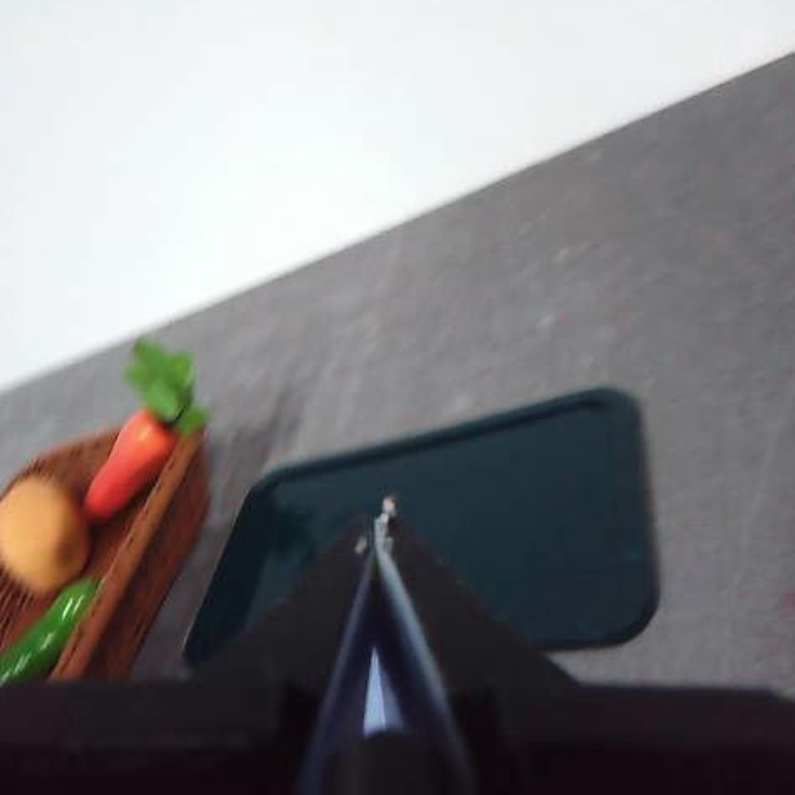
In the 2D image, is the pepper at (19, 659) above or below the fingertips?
Below.

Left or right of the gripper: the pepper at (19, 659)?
Left.

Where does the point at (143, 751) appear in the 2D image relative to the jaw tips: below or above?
Below.

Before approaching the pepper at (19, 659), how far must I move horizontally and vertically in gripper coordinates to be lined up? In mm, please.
219 millimeters left, then 252 millimeters down.

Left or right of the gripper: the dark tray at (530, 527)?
Right.

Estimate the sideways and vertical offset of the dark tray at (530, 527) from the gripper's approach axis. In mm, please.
79 millimeters right, then 135 millimeters down.

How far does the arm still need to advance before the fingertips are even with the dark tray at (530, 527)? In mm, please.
233 millimeters.

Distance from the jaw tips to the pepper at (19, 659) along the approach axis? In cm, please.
27.2 centimeters.

